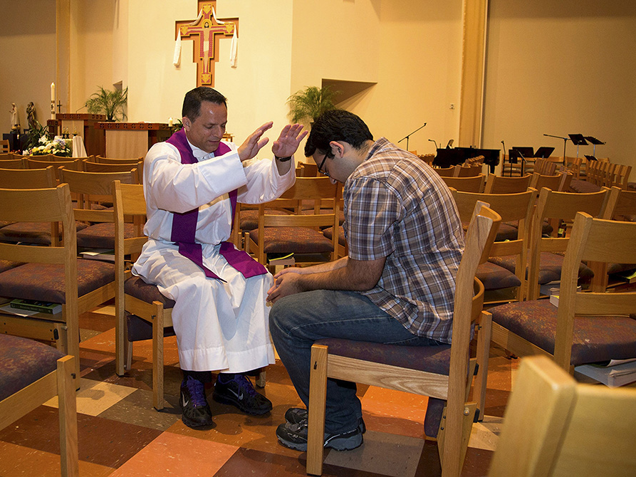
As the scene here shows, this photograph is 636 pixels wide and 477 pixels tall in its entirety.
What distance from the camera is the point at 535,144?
14.0 meters

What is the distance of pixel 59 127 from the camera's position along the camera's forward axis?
38.2 feet

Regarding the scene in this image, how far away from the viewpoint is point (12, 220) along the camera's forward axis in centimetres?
230

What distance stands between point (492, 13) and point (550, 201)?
12.5m

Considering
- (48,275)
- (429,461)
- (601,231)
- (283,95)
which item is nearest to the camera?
(601,231)

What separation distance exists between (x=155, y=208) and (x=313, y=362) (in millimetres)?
1115

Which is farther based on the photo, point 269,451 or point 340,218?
point 340,218

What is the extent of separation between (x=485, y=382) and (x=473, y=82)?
1248cm

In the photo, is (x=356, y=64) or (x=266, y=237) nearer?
(x=266, y=237)

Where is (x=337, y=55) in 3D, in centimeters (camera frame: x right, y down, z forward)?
(44, -401, 1337)

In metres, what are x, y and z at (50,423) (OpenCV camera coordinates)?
(-0.99, 0.69, 2.26)

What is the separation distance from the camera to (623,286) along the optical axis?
4.09 metres

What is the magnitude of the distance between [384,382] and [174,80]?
12.5 metres

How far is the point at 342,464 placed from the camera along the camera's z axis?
206 cm

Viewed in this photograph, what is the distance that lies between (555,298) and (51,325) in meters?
1.97

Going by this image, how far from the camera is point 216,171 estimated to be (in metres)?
2.36

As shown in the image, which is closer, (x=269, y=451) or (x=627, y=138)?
(x=269, y=451)

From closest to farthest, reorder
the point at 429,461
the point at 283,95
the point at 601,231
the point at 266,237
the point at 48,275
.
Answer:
the point at 601,231 < the point at 429,461 < the point at 48,275 < the point at 266,237 < the point at 283,95

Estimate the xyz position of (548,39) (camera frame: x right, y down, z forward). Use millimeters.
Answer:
(5131, -4440, 13587)

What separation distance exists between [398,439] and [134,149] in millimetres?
8079

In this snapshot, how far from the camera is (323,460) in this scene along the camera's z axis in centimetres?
207

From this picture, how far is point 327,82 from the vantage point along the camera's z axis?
47.2 feet

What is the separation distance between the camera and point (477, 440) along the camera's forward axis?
2.25 metres
